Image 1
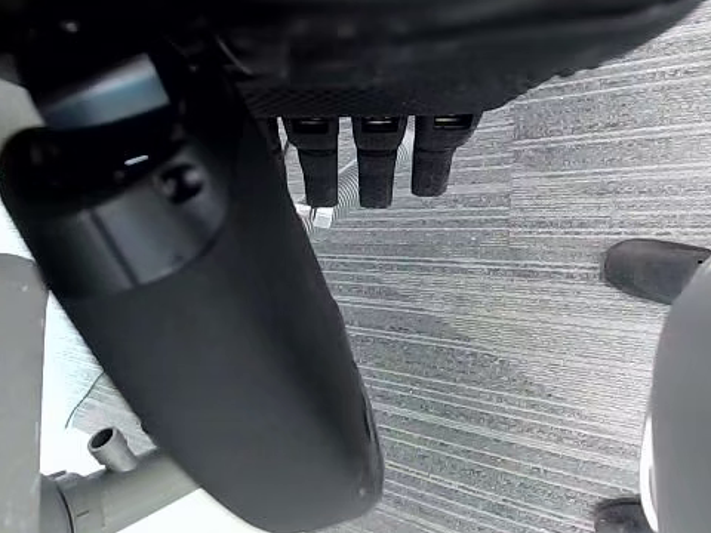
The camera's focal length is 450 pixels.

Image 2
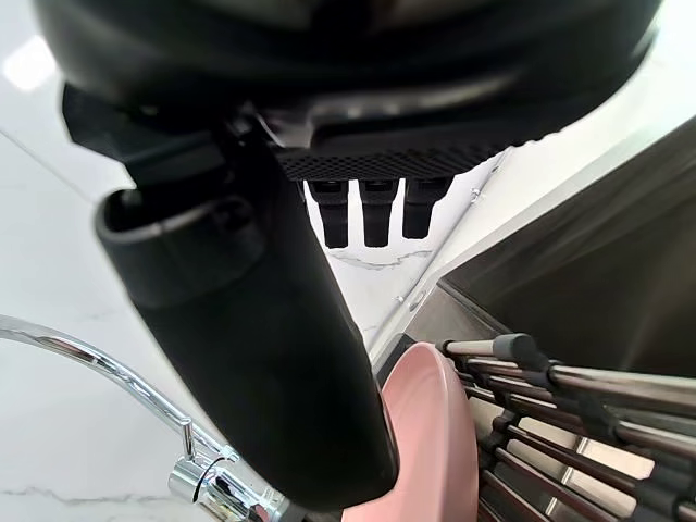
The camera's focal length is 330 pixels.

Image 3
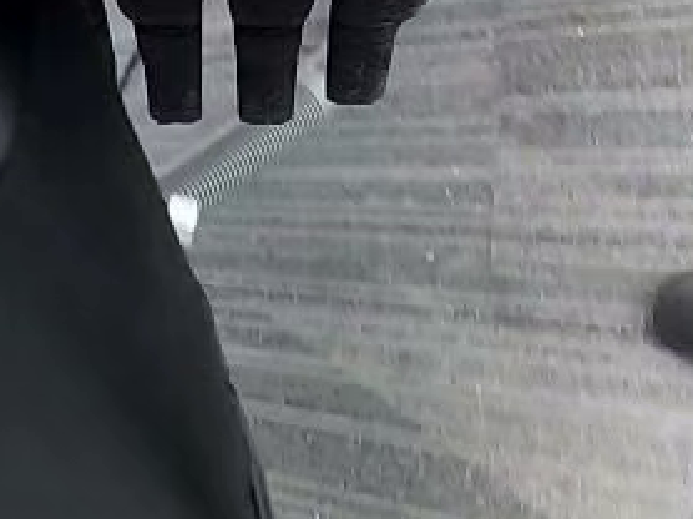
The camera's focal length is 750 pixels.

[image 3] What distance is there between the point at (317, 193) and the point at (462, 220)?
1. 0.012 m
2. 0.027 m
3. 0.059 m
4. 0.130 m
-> 4
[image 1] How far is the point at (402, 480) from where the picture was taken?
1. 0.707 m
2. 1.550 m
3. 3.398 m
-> 1
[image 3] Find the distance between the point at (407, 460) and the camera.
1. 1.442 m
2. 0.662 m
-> 2
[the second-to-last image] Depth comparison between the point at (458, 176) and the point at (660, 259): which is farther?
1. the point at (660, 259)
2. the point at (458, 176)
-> 2
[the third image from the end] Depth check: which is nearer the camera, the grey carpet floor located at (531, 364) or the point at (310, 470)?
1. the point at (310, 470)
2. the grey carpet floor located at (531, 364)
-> 1
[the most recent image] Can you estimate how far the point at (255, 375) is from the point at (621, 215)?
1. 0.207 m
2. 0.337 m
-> 2
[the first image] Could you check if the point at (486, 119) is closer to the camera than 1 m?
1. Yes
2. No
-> 1
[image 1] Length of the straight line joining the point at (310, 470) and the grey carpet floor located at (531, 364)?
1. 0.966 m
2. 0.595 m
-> 2
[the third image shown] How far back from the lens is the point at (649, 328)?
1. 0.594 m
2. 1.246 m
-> 1
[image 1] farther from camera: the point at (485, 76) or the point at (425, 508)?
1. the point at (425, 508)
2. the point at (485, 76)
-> 1
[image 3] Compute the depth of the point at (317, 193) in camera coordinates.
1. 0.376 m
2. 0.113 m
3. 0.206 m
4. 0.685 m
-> 4
